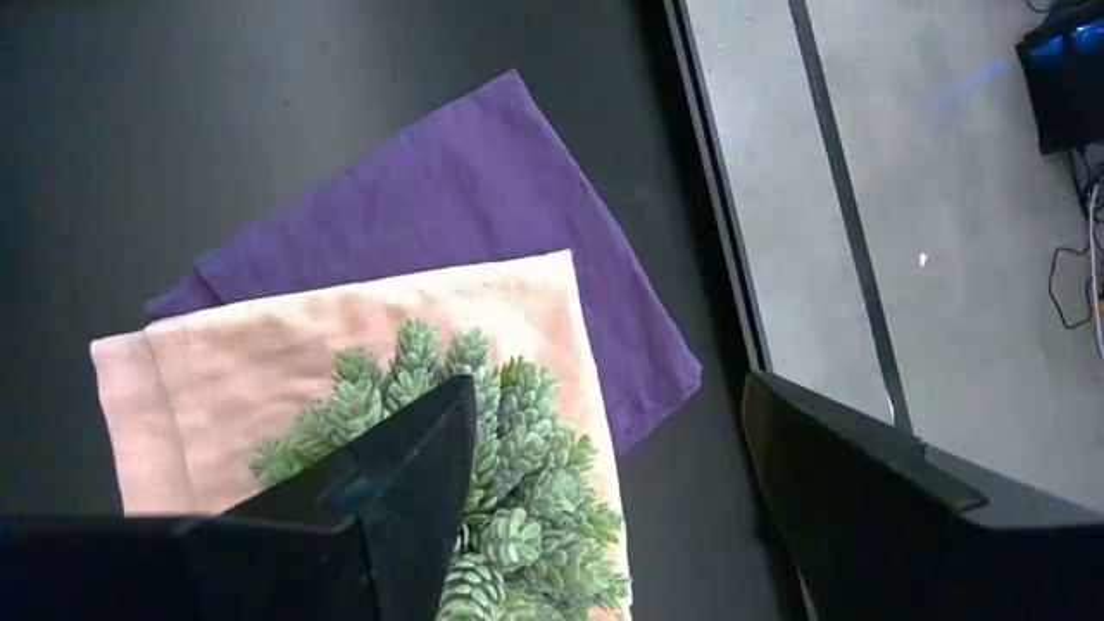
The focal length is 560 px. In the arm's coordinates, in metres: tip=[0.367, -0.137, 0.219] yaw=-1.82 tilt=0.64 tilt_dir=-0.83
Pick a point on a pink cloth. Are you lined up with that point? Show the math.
Pink cloth: at (259, 352)
Where the gripper would land if lowered straight down: (423, 402)
Offset right in the picture ~ -0.081 m
Offset up in the picture ~ 0.024 m
Picture right, in the arm's axes = (cos(yaw), sin(yaw)) = (cos(-1.82), sin(-1.82)) = (-0.247, -0.969)
Picture up, in the arm's axes = (-sin(yaw), cos(yaw)) = (0.969, -0.247)
Move = offset right * picture right + offset up * picture up = -0.081 * (-0.247, -0.969) + 0.024 * (0.969, -0.247) = (0.043, 0.073) m
Target = tip + move = (0.367, -0.137) + (0.043, 0.073) = (0.410, -0.064) m
Distance to move = sqrt(0.043**2 + 0.073**2) = 0.085 m
Lined up (within 0.02 m)? 0.085 >= 0.02, so no
